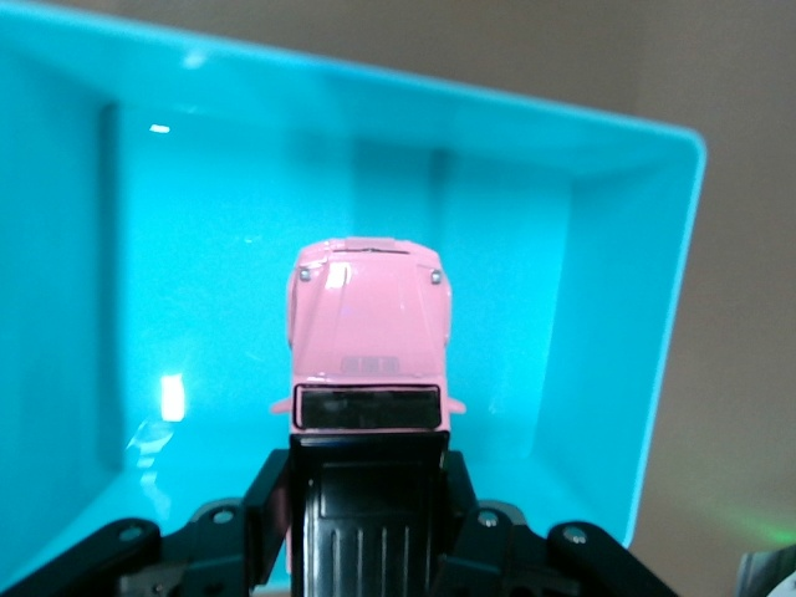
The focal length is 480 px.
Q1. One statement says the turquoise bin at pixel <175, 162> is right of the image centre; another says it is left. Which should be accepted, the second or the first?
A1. The second

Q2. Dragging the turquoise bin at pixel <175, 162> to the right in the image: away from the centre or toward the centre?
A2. Toward the centre

